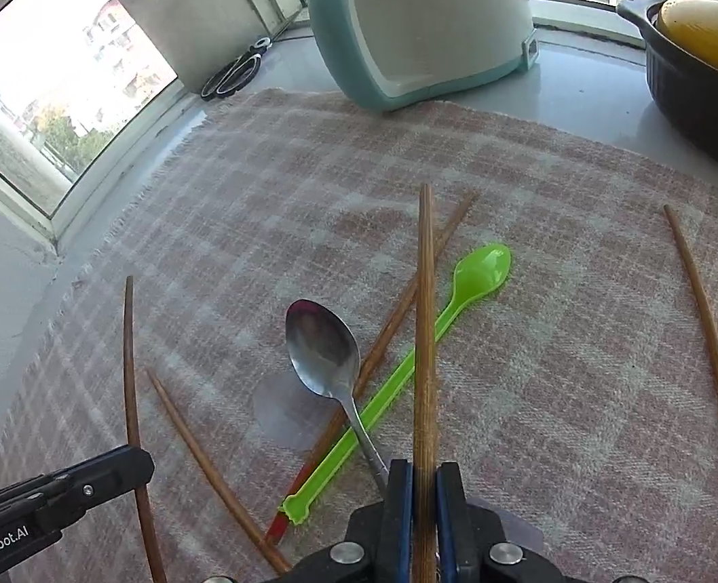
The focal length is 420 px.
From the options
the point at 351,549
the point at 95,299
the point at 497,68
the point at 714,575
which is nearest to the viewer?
the point at 351,549

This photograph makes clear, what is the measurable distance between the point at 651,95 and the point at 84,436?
1.653ft

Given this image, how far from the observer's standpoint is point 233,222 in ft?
1.024

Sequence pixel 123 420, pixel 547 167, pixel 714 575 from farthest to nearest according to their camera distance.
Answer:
1. pixel 123 420
2. pixel 547 167
3. pixel 714 575

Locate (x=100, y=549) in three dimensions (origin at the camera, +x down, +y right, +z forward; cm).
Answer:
(16.6, -19.2, 21.1)

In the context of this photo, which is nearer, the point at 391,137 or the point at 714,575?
the point at 714,575

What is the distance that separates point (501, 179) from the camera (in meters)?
0.239

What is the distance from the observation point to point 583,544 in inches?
4.99

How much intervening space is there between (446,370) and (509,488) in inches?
2.45

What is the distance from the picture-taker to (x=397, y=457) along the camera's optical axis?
0.579 ft

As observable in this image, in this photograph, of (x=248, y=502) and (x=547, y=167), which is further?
(x=547, y=167)

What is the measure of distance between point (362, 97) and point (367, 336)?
180 millimetres

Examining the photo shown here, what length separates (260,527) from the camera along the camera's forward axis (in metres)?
0.182

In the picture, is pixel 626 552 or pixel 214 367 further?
pixel 214 367

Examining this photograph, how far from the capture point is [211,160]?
1.265ft

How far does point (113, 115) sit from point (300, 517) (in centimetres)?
59.6

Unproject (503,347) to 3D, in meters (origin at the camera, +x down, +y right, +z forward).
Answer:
(0.025, 0.067, 0.185)

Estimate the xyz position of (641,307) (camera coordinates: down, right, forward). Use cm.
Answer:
(0.3, 13.5, 16.8)

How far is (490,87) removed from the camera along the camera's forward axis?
0.300 meters

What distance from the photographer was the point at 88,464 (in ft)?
0.496

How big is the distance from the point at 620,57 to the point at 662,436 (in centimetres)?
33.3

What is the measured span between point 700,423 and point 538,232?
12.9cm

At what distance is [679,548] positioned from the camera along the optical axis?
107 millimetres
